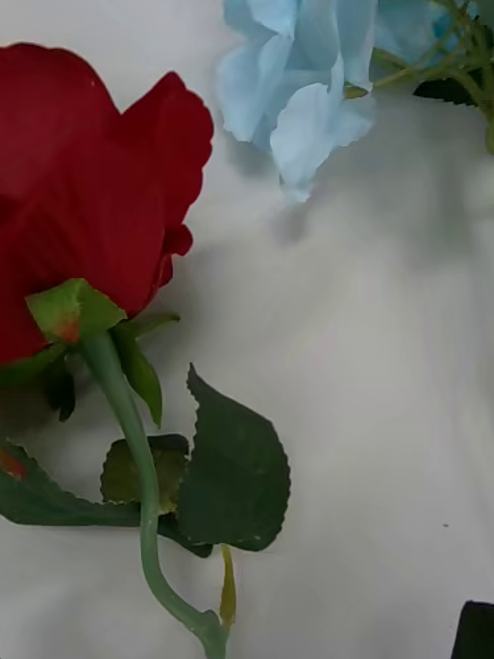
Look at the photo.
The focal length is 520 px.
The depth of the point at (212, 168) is 188mm.
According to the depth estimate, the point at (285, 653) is 159mm from the camera.
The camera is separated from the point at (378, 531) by 179mm.
